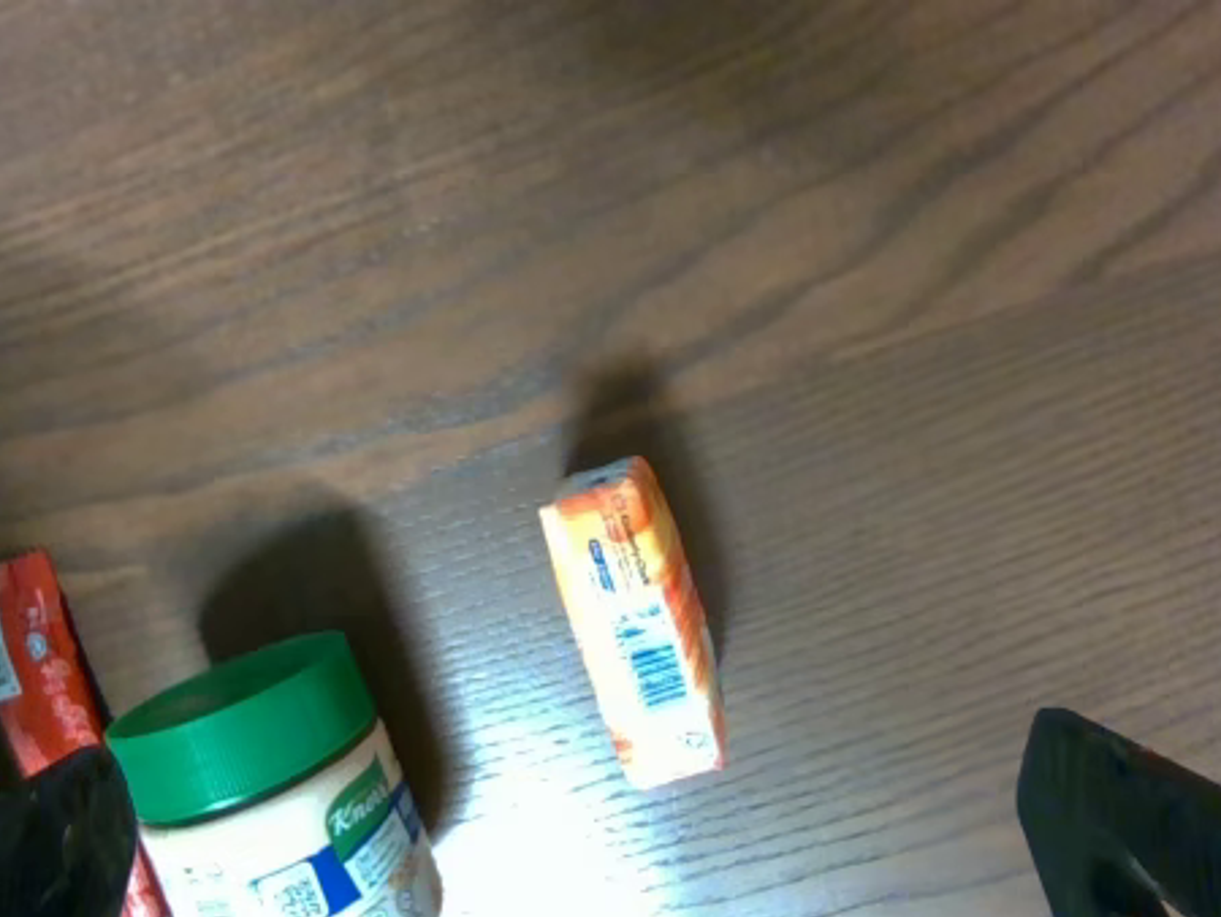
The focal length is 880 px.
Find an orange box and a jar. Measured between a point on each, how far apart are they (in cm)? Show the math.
Orange box: at (619, 560), depth ≈ 20.6 cm
Jar: at (280, 828), depth ≈ 20.9 cm
Gap across the image ≈ 10.3 cm
Depth gap = 20.9 - 20.6 = 0.3 cm
Distance = √(gap across the image² + depth gap²) = √(10.3² + 0.3²) = 10.3 cm
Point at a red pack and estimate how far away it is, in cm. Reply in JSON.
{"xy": [9, 611], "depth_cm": 26.6}
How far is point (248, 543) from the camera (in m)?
0.27
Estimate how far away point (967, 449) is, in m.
0.25
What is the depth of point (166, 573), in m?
0.27
